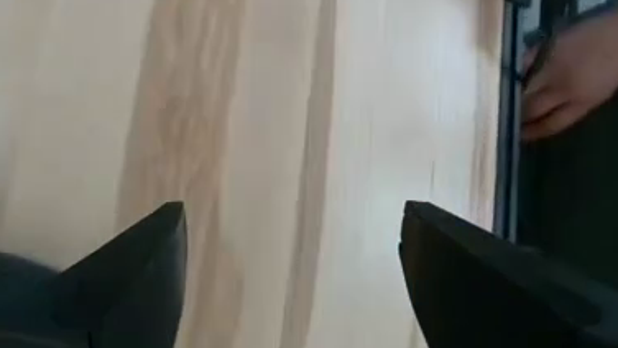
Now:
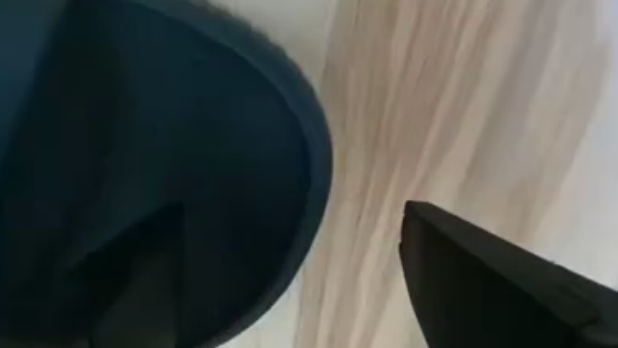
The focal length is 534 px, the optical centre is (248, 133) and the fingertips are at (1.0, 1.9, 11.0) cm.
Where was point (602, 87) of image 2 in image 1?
[243, 291]
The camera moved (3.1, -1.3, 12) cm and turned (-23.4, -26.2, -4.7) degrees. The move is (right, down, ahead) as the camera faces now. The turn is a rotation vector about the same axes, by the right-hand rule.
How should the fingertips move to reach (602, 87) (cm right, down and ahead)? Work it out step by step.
In image 1: (243, 291)
Lens distortion: small
Without the rotation = (243, 291) rotated by (23.4, 26.2, 4.7) degrees = (498, 79)
Shift in x = 498 - 602 = -104 px
Pixels from centre = 498 - 248 = 250 px
Depth = (focal length * move right - pixels from centre * move ahead) / shift = (534 * 3.1 - 250 * 12) / (-104) = (1655.4 - 3000) / (-104) = -1344.6 / (-104) = 12.9 cm
Right of the camera = (x - centre x) * depth / focal length = (602 - 248) * 12.9 / 534 = 8.6 cm
Down from the camera = (y - centre y) * depth / focal length = (87 - 133) * 12.9 / 534 = -1.1 cm
Offset = (right, down, depth) - fingertips = (8.6, -1.1, 12.9) - (1.0, 1.9, 11.0) = (7.6, -3.0, 1.9) cm
Between the fingers? no
